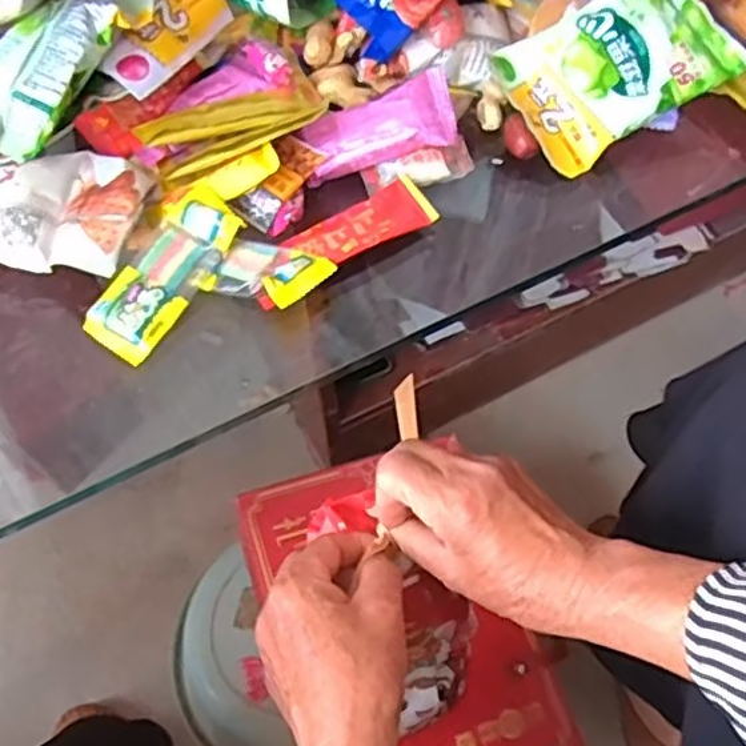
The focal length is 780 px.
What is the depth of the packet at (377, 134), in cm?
43.4
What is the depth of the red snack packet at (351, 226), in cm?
41.3
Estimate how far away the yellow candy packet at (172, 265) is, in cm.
40.0
